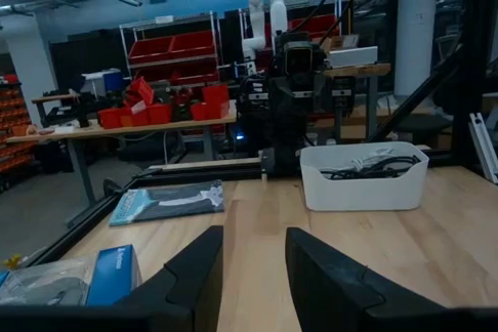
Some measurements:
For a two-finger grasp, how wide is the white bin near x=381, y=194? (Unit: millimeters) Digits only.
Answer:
187
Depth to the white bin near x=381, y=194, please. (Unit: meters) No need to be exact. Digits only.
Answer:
0.53
